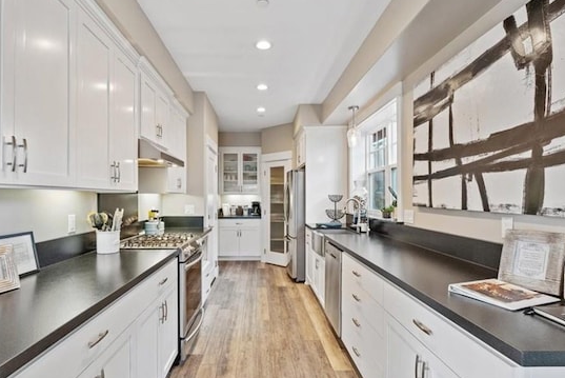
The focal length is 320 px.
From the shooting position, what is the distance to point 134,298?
5.14 feet

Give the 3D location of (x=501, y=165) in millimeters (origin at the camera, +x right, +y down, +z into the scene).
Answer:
(1103, -116, 1661)

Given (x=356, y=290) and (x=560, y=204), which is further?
(x=356, y=290)

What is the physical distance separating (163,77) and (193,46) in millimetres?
417

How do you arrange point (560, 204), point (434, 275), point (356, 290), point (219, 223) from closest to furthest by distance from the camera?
point (560, 204) < point (434, 275) < point (356, 290) < point (219, 223)

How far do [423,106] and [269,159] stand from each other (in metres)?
4.21

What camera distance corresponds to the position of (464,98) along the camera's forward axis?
1.97 m

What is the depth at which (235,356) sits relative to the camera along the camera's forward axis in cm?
261

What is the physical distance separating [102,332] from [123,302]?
0.23m

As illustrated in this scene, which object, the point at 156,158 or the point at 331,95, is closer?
the point at 156,158

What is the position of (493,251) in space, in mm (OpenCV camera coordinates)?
(1117, 331, 1729)

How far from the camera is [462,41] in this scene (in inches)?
80.7

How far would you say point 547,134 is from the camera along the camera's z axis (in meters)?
1.39

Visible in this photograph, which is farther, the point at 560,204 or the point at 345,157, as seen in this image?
the point at 345,157

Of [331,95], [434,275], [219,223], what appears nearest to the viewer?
[434,275]

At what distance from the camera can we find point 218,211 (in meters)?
6.68

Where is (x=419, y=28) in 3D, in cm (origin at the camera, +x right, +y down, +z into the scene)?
(84, -98, 201)

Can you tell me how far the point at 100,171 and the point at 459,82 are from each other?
2.26 m

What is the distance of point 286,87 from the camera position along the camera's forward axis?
166 inches

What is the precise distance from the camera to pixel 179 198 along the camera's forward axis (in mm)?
4041

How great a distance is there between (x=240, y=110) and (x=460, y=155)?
3856mm

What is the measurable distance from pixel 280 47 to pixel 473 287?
2633 millimetres

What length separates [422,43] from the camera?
7.23 feet
